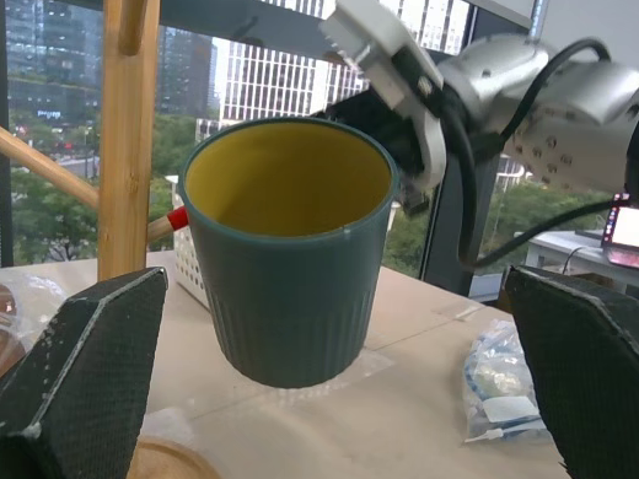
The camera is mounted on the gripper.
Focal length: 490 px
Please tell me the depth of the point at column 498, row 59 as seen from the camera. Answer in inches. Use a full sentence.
The range from the camera to the point at column 498, row 59 is 11.1 inches.
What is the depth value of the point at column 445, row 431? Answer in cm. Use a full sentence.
The camera is separated from the point at column 445, row 431 by 36.7 centimetres.
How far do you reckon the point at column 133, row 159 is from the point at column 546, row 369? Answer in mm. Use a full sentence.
The distance separating the point at column 133, row 159 and the point at column 546, row 369 is roughly 164 millimetres.
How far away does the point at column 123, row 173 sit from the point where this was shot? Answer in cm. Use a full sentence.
The camera sees the point at column 123, row 173 at a depth of 19.0 centimetres.
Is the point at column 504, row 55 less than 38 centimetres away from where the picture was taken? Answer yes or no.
yes
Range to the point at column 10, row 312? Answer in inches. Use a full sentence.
The distance between the lens and the point at column 10, row 312 is 12.2 inches.
